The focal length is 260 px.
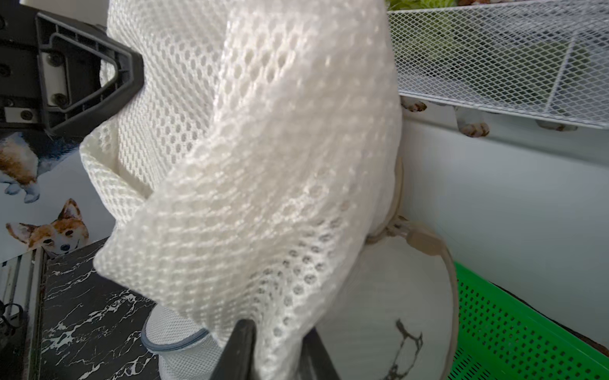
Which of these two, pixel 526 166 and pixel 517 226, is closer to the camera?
pixel 526 166

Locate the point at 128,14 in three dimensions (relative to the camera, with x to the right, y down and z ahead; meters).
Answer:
(-0.092, -0.085, 0.123)

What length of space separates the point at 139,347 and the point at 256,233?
19.99 inches

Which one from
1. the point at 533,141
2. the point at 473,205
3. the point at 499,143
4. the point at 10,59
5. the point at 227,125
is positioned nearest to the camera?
the point at 227,125

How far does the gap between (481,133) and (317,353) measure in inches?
20.67

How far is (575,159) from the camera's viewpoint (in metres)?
0.411

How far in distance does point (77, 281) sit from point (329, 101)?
2.389 feet

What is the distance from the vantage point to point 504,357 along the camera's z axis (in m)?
0.413

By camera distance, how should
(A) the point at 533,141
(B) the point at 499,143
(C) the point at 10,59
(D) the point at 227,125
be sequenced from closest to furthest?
(D) the point at 227,125
(C) the point at 10,59
(A) the point at 533,141
(B) the point at 499,143

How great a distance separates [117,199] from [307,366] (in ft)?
0.389

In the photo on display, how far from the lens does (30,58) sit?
0.459ft

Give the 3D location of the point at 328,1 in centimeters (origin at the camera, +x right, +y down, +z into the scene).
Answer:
(0.5, -4.3, 6.4)

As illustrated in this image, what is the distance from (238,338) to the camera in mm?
72

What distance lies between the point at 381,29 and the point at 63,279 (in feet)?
2.535

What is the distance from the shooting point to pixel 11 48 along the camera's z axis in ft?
0.435

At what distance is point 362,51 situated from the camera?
0.064m

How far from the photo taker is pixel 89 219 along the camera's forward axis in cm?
66.5

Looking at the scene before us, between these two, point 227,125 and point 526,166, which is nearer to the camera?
point 227,125

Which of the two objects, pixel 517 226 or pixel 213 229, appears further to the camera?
pixel 517 226

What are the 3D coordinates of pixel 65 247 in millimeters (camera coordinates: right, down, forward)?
(-662, 148, 646)

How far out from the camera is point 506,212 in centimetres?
49.8

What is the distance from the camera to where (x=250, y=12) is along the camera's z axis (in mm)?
62

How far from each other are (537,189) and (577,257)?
110 mm
